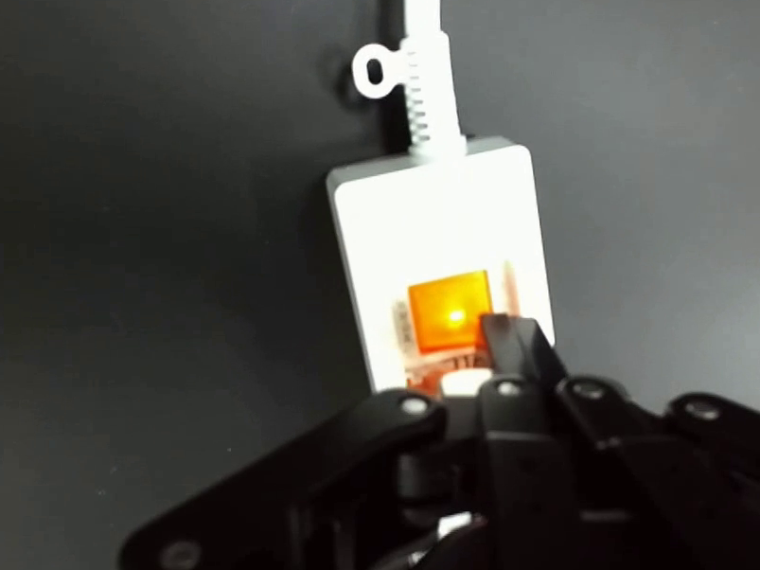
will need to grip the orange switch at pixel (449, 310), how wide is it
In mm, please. Close to 21 mm.
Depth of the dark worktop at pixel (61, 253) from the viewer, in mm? Maybe 195 mm.
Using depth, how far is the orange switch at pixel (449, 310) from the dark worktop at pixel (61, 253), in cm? They're about 11 cm apart.
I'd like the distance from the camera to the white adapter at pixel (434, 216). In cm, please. Maybe 17 cm.
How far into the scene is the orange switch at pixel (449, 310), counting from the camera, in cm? Close to 18 cm.
